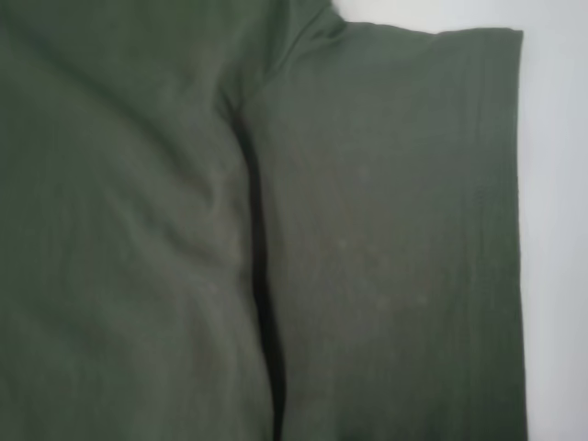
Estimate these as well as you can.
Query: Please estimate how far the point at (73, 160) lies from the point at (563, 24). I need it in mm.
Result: 238 mm
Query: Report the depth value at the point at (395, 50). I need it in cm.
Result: 24.7 cm
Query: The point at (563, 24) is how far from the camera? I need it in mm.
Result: 229 mm
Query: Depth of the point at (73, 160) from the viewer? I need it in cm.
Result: 29.0 cm
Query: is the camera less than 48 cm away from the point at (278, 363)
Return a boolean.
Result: True
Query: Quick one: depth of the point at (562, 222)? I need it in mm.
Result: 207 mm
